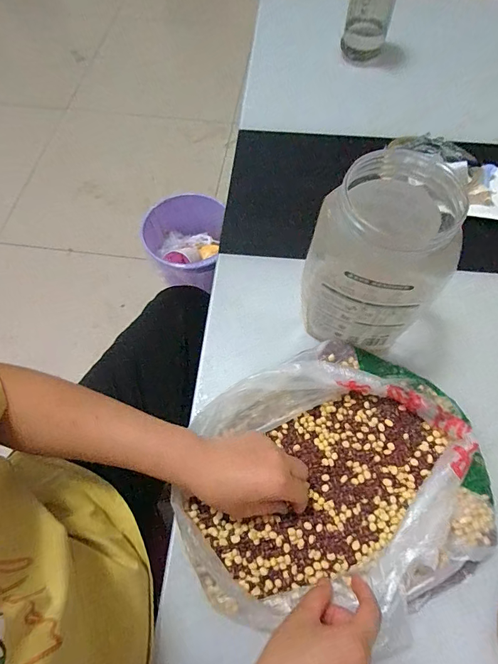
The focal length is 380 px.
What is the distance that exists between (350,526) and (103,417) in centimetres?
26.5

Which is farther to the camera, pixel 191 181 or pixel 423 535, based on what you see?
pixel 191 181

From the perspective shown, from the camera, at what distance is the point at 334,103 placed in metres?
0.842

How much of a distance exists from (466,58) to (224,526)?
88.0 cm

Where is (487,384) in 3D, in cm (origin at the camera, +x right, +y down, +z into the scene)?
(30.3, 6.6, 48.8)

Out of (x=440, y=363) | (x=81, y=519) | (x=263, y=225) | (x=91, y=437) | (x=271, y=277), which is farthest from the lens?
(x=263, y=225)

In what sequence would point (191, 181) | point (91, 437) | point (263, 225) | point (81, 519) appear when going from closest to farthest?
point (91, 437)
point (81, 519)
point (263, 225)
point (191, 181)

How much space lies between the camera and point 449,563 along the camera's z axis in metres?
0.369

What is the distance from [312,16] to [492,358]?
74.8cm

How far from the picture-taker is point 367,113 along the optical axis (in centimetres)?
80.9

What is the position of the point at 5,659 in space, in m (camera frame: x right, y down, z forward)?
(-0.133, 0.179, 0.211)

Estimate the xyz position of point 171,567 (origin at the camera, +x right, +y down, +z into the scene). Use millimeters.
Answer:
(-81, 246, 401)

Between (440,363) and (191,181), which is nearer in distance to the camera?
(440,363)

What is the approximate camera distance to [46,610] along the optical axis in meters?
0.248

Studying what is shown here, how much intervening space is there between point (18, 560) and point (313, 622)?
0.227m

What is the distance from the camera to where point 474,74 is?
70.8 centimetres

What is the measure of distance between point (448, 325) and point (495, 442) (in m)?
0.154

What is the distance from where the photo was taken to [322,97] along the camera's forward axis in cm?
85.5

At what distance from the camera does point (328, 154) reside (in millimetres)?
645

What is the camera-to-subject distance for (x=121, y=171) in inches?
51.06

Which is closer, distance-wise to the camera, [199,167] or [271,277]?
[271,277]

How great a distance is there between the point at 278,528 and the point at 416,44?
0.851 metres

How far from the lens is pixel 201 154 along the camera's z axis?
1.262 meters
